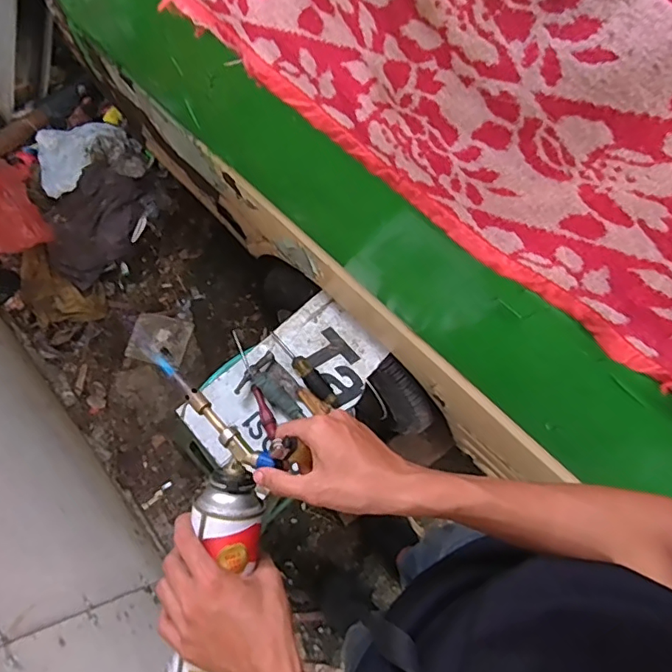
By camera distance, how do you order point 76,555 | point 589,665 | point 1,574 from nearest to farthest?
point 589,665 < point 1,574 < point 76,555

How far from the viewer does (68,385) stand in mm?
1386

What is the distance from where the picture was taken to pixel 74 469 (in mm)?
1046

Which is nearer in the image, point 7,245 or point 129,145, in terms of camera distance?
point 7,245

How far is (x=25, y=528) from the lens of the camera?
0.74 m

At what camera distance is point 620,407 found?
1.895 feet

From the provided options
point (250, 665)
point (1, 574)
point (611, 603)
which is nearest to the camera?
point (611, 603)

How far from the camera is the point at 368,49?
1.584 feet

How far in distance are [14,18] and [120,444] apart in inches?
45.77

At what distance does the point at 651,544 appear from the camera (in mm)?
410

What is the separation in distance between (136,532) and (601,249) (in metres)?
1.06

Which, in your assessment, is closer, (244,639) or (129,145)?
(244,639)

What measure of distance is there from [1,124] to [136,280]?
0.60 meters

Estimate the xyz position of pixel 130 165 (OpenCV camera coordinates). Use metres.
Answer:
(-0.607, -0.506, 1.477)

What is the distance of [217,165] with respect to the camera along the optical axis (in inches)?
36.20

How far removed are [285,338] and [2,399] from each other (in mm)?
544

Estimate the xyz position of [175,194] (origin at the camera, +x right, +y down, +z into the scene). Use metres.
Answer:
(-0.491, -0.433, 1.537)

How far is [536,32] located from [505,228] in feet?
0.60

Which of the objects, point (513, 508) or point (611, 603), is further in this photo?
point (513, 508)

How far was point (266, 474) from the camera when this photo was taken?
45.7cm

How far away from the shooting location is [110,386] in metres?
1.41

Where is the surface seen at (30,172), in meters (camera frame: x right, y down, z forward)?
(-0.856, -0.459, 1.391)

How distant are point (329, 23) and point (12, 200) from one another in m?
1.14
